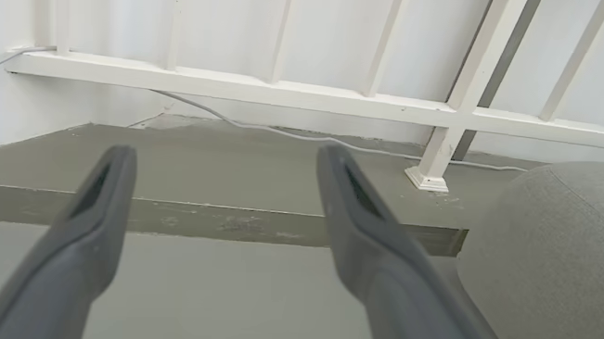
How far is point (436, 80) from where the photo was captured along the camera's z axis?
3.720 ft

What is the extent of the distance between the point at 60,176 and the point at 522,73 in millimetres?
1043

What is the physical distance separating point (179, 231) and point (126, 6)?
0.450 meters

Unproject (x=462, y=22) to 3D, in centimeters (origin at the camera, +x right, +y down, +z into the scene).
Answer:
(35.5, -33.3, 107.2)

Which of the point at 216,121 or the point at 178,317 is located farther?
the point at 216,121

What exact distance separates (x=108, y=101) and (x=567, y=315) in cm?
82.8

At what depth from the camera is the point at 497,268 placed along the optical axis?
0.676 metres

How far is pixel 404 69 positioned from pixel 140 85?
2.091 feet

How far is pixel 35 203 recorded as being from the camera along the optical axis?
0.682 m

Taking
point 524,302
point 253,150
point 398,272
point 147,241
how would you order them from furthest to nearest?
1. point 253,150
2. point 147,241
3. point 524,302
4. point 398,272

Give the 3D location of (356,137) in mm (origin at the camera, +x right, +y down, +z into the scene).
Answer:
(130, -82, 1157)

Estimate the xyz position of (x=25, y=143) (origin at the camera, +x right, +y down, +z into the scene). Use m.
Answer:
(-0.511, -0.047, 0.760)

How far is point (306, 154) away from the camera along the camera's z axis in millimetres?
1020

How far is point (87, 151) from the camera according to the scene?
79.9 centimetres

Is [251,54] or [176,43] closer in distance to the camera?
[176,43]

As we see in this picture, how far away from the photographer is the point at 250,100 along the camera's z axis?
0.811 m

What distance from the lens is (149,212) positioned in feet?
2.441

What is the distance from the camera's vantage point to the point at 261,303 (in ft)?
2.362

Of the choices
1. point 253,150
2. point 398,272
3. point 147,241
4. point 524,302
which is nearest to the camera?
point 398,272

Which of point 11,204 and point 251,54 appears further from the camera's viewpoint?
point 251,54

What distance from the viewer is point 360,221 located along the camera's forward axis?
7.6 centimetres

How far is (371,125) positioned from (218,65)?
15.90 inches

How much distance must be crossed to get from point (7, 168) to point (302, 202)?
1.727ft
